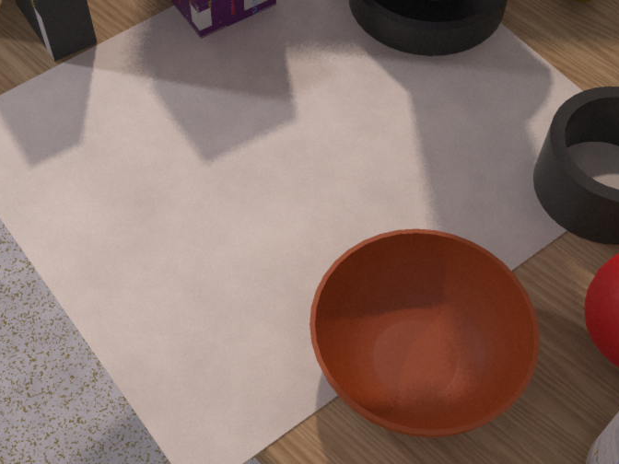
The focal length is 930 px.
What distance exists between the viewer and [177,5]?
2.367 feet

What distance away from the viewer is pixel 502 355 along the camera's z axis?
0.552m

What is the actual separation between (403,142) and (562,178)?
11.7 cm

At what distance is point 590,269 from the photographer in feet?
2.000

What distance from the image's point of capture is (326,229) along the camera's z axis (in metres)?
0.620

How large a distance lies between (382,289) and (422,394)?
0.069 meters

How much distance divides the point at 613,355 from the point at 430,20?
0.276 metres

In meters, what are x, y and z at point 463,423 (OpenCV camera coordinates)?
(0.086, 0.107, 0.523)

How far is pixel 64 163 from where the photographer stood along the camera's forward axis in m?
0.644

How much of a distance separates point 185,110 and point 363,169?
0.451ft

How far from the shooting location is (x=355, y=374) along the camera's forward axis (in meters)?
0.556

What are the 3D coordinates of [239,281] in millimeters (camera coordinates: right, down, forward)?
(-45, 32, 598)

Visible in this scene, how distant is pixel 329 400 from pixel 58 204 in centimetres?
22.8

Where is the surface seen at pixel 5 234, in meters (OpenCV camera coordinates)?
(-0.486, 0.004, 1.473)

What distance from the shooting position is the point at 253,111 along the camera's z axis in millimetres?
672

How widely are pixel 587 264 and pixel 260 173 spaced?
225mm

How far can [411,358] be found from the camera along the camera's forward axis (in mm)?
567

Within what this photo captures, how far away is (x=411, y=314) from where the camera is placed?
0.582m
